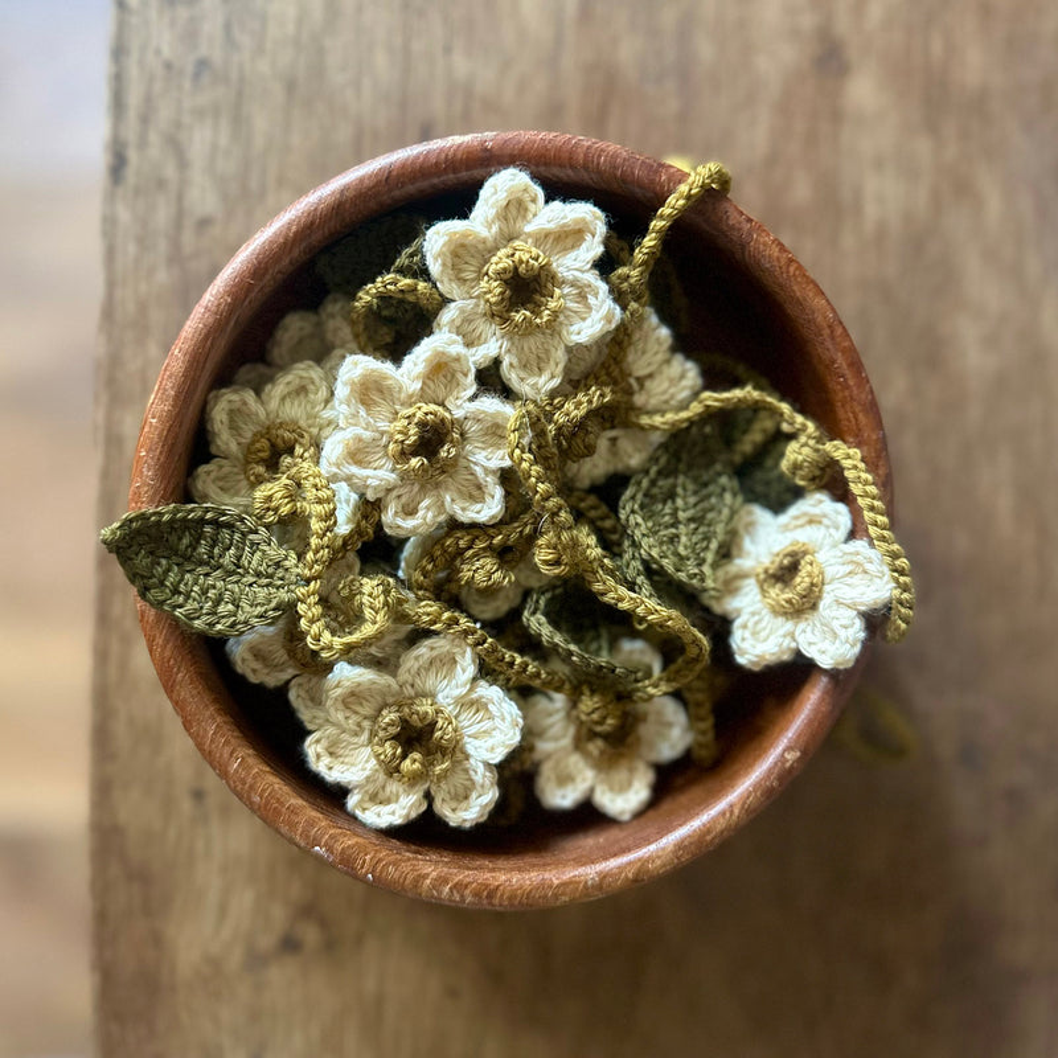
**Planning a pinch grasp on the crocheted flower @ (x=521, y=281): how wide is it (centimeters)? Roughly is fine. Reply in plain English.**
In reality, the crocheted flower @ (x=521, y=281) is 5 cm wide.

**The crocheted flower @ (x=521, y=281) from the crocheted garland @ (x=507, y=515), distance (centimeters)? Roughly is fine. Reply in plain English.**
The distance separating the crocheted flower @ (x=521, y=281) and the crocheted garland @ (x=507, y=515) is roughly 5 cm.

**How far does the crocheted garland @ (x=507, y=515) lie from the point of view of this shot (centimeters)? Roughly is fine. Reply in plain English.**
The depth of the crocheted garland @ (x=507, y=515) is 35 cm.

